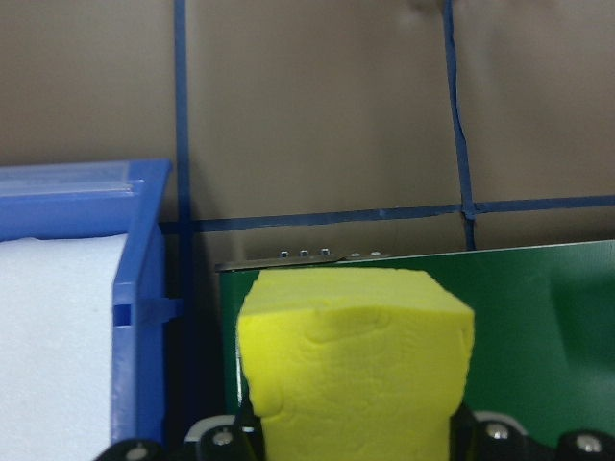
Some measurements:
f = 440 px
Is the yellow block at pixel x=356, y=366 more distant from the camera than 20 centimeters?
no
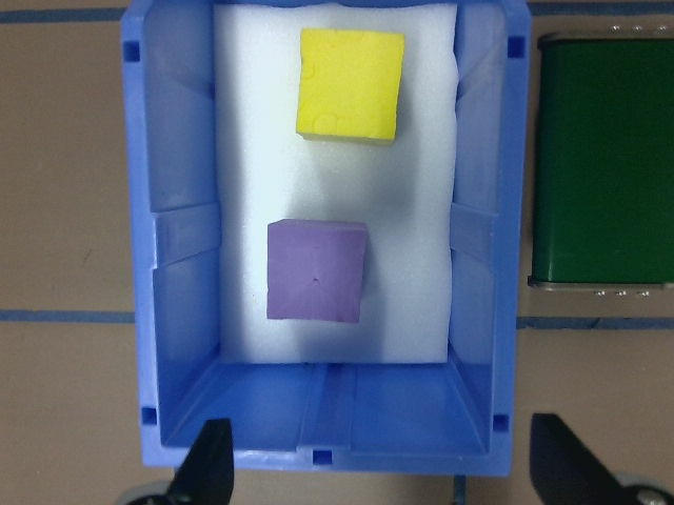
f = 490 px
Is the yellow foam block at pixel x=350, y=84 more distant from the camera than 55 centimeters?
no
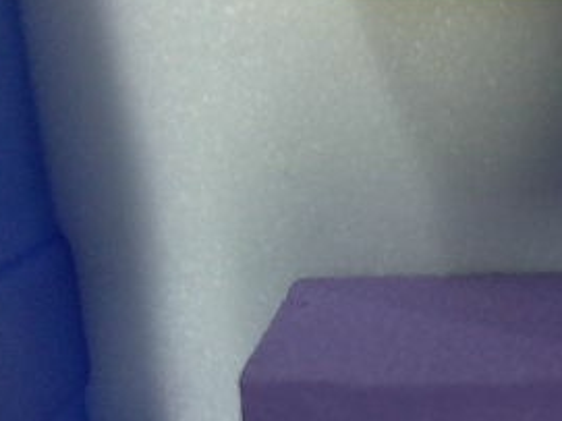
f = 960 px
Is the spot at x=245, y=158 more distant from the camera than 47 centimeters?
no
